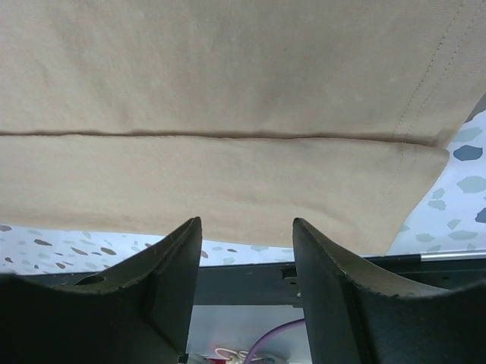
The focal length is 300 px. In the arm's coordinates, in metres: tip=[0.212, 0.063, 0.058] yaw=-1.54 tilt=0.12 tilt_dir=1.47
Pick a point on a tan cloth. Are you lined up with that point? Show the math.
Tan cloth: at (107, 72)
Spot straight below the gripper: (256, 150)
Gap right in the picture ≈ -0.078 m
Gap up in the picture ≈ 0.048 m
Picture right, in the arm's axes = (cos(yaw), sin(yaw)) = (cos(-1.54), sin(-1.54)) = (0.031, -1.000)
Picture up, in the arm's axes = (-sin(yaw), cos(yaw)) = (1.000, 0.031)
Move = gap right · picture right + gap up · picture up = -0.078 · (0.031, -1.000) + 0.048 · (1.000, 0.031) = (0.046, 0.079) m
New position = tip + move = (0.212, 0.063) + (0.046, 0.079) = (0.258, 0.142) m
Distance to move = √(0.046² + 0.079²) = 0.091 m
Lined up (within 0.02 m)? 0.091 ≥ 0.02, so no
